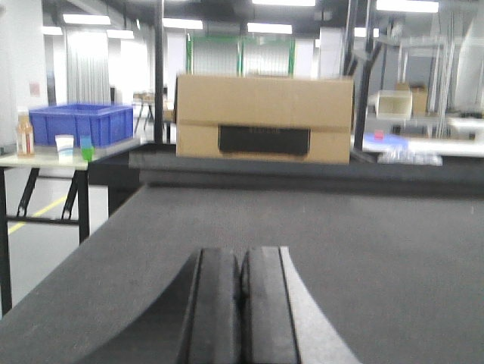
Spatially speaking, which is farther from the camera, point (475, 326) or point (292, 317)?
point (475, 326)

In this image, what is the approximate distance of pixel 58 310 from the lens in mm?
434

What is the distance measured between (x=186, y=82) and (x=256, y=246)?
0.510m

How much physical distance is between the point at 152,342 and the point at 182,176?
0.922 m

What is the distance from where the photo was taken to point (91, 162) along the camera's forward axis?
53.60 inches

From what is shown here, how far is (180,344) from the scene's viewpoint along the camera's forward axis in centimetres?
7.1

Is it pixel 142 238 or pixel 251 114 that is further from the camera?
pixel 251 114

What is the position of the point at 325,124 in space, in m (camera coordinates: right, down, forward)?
(0.242, -0.108, 0.982)

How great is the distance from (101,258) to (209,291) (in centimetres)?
53.0

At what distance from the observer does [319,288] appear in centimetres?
50.3

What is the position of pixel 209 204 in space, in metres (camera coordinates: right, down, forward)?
(-0.053, 0.090, 0.853)

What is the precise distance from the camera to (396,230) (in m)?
0.732

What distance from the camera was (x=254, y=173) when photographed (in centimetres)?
98.3

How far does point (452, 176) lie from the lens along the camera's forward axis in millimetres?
973

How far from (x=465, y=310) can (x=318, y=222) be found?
1.053 feet

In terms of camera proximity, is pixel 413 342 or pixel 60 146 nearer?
pixel 413 342

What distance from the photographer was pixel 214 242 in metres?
0.643
